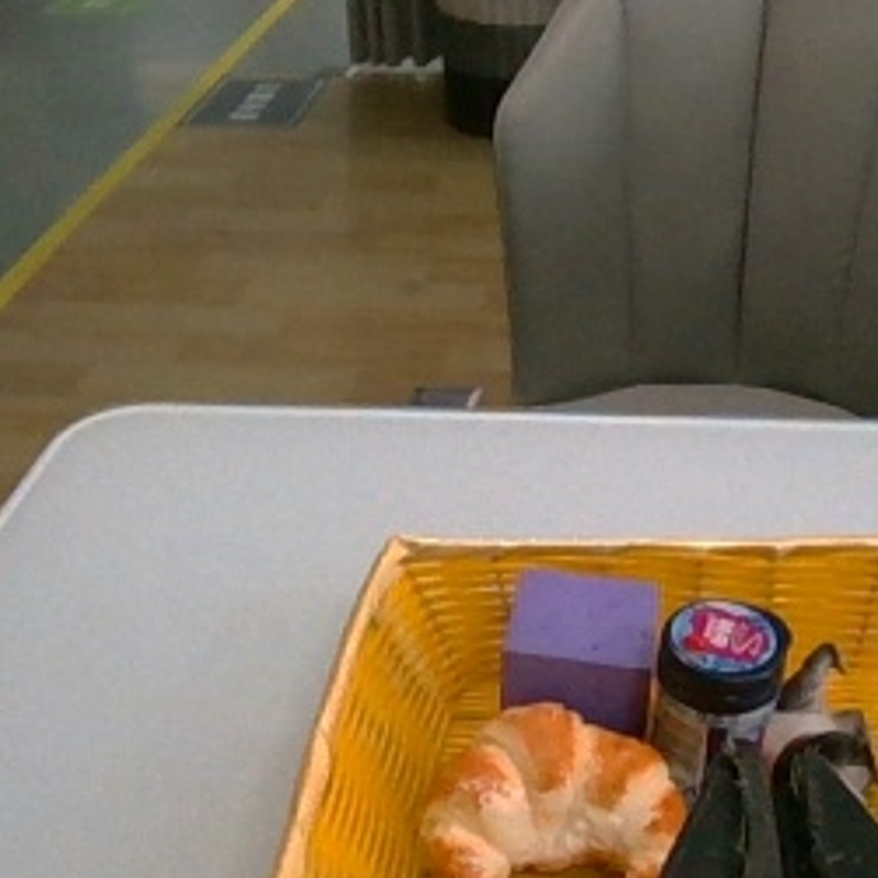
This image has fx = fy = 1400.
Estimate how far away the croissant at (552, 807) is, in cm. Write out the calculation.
True size ≈ 9.1 cm
Edges: (422, 826), (671, 790)
Size in the image = √((671 - 422)² + (826 - 790)²) = 252 px
Distance from the camera = focal length × true size / size in the image = 1400 × 9.1 / 252 = 50.6 cm
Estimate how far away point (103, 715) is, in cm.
60.8
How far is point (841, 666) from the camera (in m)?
0.618
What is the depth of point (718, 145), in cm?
119.3
